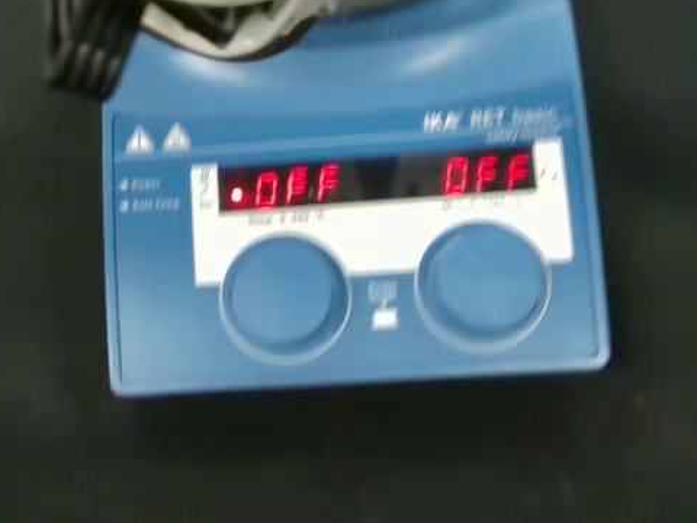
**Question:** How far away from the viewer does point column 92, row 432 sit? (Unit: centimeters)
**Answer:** 29.3 centimeters

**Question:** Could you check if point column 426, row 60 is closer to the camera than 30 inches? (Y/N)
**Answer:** Y

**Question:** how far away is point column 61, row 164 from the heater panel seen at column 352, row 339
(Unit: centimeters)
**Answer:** 14.7 centimeters

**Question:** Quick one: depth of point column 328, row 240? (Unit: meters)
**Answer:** 0.287 meters

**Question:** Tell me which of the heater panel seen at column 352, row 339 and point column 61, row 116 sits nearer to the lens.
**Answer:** the heater panel seen at column 352, row 339

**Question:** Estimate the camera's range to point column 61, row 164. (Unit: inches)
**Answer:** 13.7 inches

